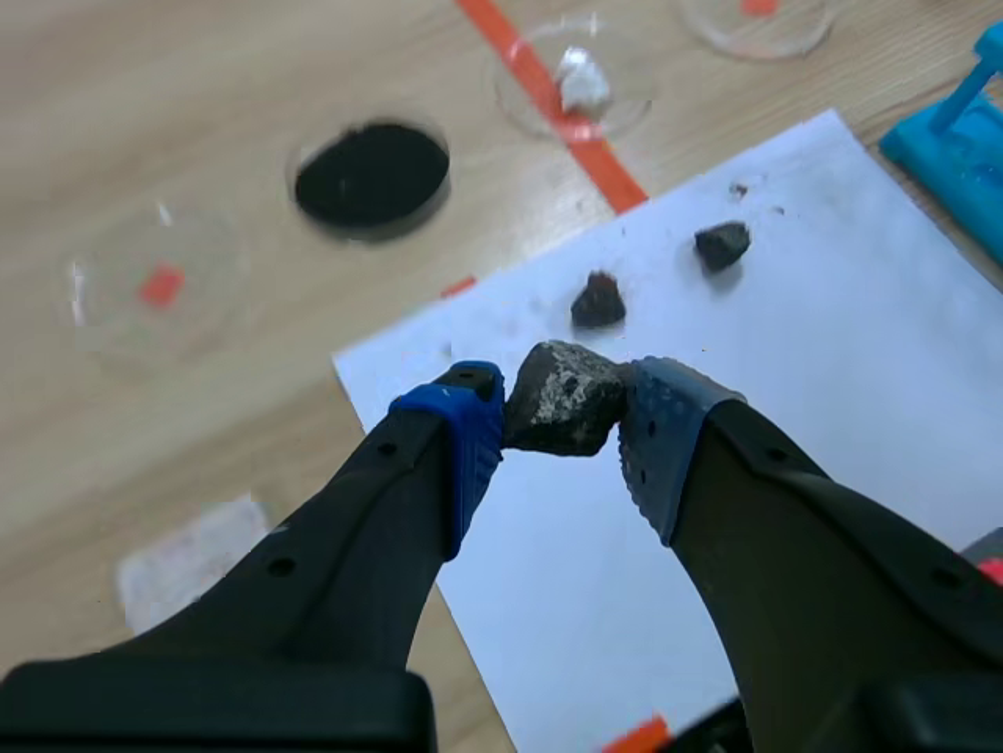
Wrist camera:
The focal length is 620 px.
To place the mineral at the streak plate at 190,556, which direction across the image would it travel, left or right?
left
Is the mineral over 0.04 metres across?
no
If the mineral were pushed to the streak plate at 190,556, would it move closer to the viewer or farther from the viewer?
farther
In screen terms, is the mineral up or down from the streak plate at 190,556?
up
